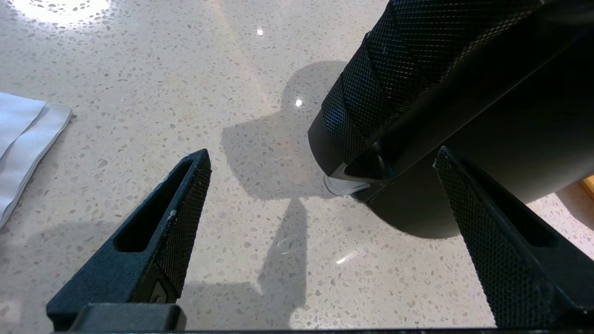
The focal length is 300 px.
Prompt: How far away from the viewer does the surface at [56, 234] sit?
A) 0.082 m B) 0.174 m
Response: B)

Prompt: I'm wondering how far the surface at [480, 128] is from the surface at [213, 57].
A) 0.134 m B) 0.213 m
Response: B)

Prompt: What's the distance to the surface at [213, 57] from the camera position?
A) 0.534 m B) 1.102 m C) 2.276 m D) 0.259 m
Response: D)

